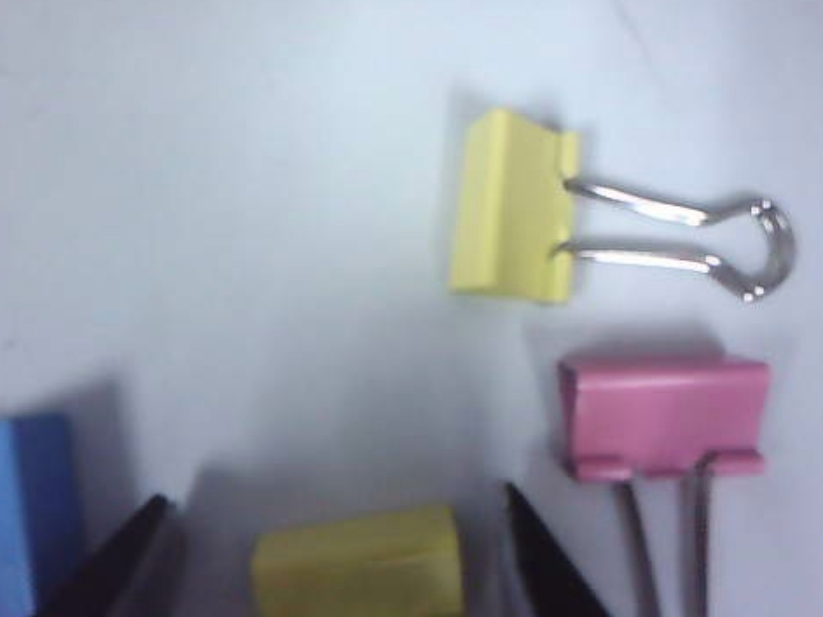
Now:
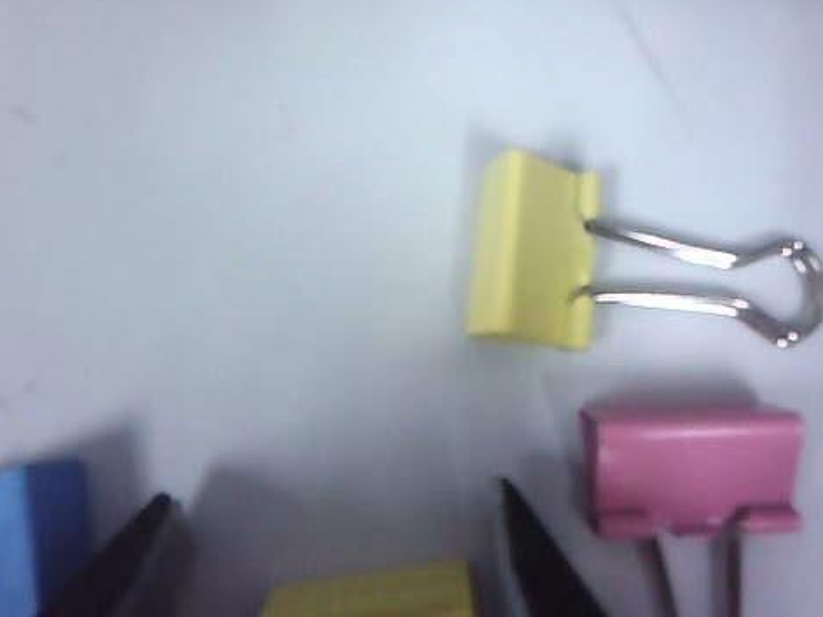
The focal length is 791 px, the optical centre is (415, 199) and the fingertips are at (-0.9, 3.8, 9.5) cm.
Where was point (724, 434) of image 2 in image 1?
[694, 383]
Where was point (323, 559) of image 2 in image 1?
[311, 507]
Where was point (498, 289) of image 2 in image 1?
[483, 247]
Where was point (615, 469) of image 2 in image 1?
[592, 418]
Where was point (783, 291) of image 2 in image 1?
[751, 247]
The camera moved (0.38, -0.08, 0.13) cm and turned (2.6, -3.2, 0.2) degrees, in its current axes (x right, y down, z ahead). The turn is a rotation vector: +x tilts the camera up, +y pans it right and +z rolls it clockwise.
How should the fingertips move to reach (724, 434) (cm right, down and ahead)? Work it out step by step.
Match in image 1: (694, 383)
Lens distortion: small
Without the rotation = (694, 383) rotated by (-2.6, 3.2, -0.2) degrees = (749, 425)
Shift in x = 749 - 724 = 25 px
Pixels from centre = 749 - 415 = 334 px
Depth = (focal length * move right - pixels from centre * move ahead) / shift = (791 * 0.38 - 334 * 0.13) / 25 = (300.58 - 43.42) / 25 = 257.16 / 25 = 10.3 cm
Right of the camera = (x - centre x) * depth / focal length = (724 - 415) * 10.3 / 791 = 4.0 cm
Down from the camera = (y - centre y) * depth / focal length = (434 - 199) * 10.3 / 791 = 3.1 cm
From the fingertips = (right, down, depth) - fingertips = (4.0, 3.1, 10.3) - (-0.9, 3.8, 9.5) = (4.9, -0.7, 0.8) cm
Between the fingers? maybe
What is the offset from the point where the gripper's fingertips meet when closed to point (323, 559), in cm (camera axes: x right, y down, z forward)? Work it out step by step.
Match in image 1: (311, 507)
Lens distortion: small
Without the rotation = (311, 507) rotated by (-2.6, 3.2, -0.2) degrees = (355, 547)
Shift in x = 355 - 323 = 32 px
Pixels from centre = 355 - 415 = -60 px
Depth = (focal length * move right - pixels from centre * move ahead) / shift = (791 * 0.38 - (-60) * 0.13) / 32 = (300.58 - (-7.8)) / 32 = 308.38 / 32 = 9.6 cm
Right of the camera = (x - centre x) * depth / focal length = (323 - 415) * 9.6 / 791 = -1.1 cm
Down from the camera = (y - centre y) * depth / focal length = (559 - 199) * 9.6 / 791 = 4.4 cm
From the fingertips = (right, down, depth) - fingertips = (-1.1, 4.4, 9.6) - (-0.9, 3.8, 9.5) = (-0.2, 0.6, 0.1) cm
Between the fingers? yes
